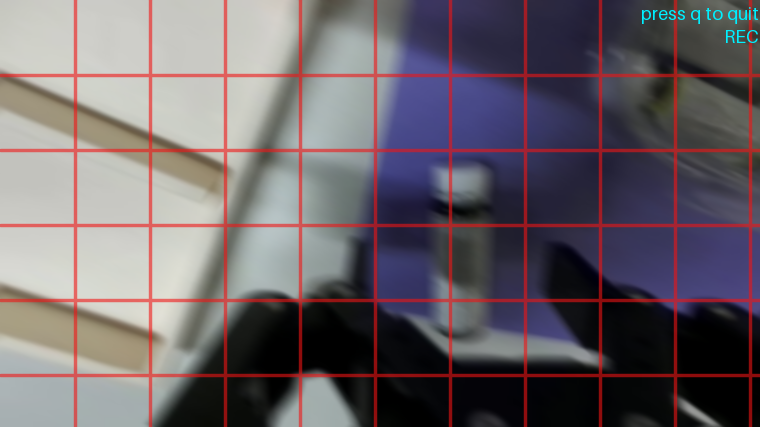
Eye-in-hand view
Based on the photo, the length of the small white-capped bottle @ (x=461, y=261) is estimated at 8 cm.
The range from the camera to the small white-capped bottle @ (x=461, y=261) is 20 cm.
